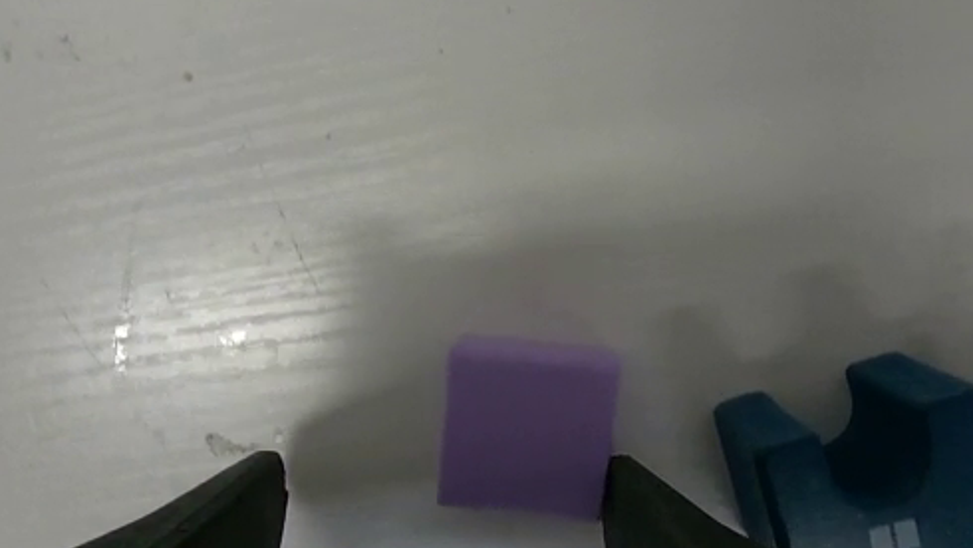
### Numbering the items starting from the image's right edge, which gets number 1, the light-purple block at (529, 417) or the dark blue notched block at (954, 479)?
The dark blue notched block.

### If you listed the objects in the order a Hebrew reader scans a line, which comes last, the light-purple block at (529, 417) or the dark blue notched block at (954, 479)?
The light-purple block.

